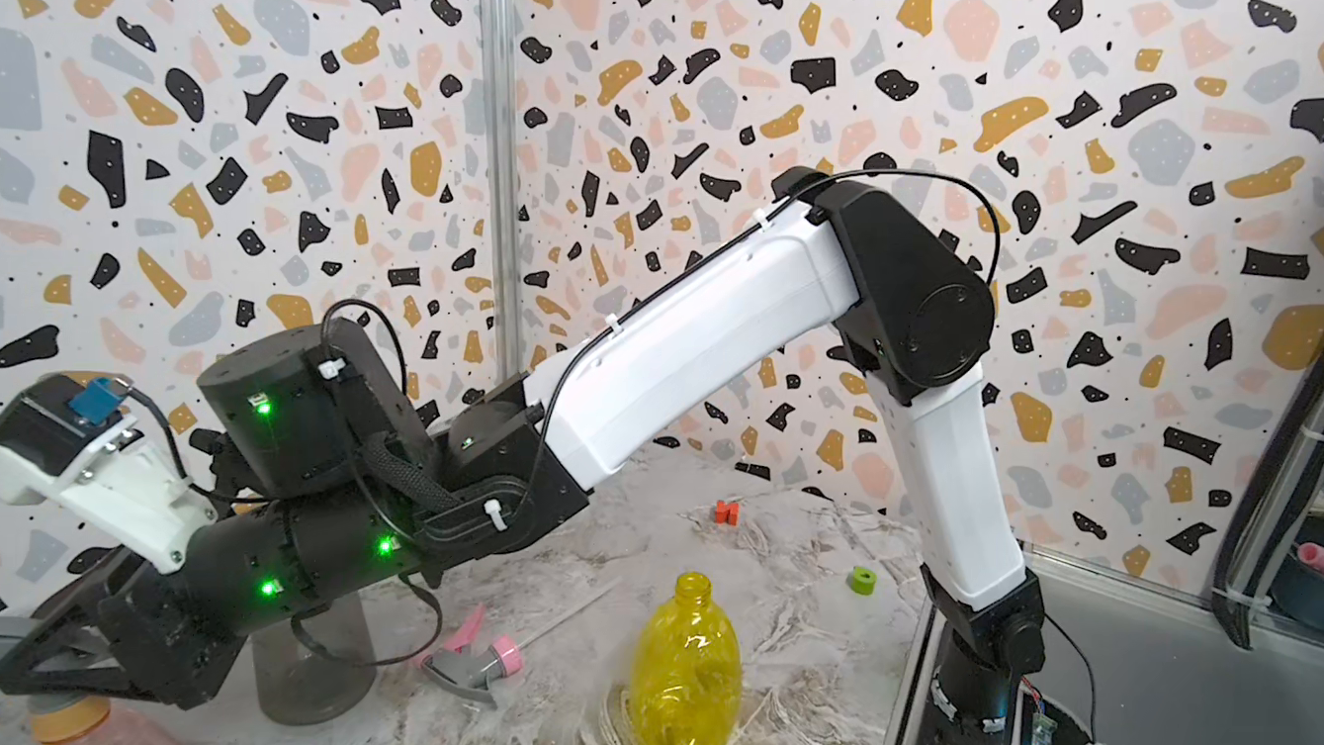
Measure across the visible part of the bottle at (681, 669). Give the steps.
Actual span ≈ 8.2 cm
Opposite edges: (634, 662), (740, 678)
Span in pixels = sqrt((740 - 634)^2 + (678 - 662)^2) = 107 px
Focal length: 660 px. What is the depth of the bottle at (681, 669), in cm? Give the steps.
Distance = focal length * actual span / span in pixels = 660 * 8.2 / 107 = 50.6 cm
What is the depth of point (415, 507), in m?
0.329
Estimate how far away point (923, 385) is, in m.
0.388
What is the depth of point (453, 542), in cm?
32.9
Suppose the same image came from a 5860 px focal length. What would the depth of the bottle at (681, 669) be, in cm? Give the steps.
Distance = focal length * actual span / span in pixels = 5860 * 8.2 / 107 = 449.1 cm
